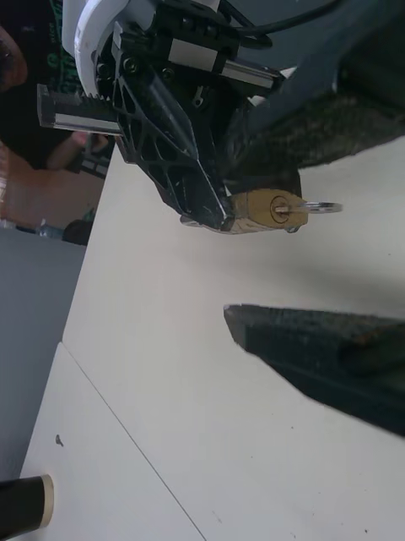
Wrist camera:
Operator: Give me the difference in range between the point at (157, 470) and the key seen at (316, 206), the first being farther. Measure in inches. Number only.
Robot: 8.5
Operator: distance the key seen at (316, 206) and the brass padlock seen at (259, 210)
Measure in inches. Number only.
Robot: 0.8
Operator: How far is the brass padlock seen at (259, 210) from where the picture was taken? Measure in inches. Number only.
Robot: 3.4
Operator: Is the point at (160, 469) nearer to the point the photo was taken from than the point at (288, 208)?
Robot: No.
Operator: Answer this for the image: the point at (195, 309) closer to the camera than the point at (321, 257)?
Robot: No.
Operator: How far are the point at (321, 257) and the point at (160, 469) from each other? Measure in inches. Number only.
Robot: 9.6
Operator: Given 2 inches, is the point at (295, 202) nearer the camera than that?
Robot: No.
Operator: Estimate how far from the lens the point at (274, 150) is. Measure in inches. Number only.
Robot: 3.2
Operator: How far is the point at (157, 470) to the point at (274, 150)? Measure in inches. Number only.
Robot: 12.6
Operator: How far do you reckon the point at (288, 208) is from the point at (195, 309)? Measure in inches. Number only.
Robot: 9.0
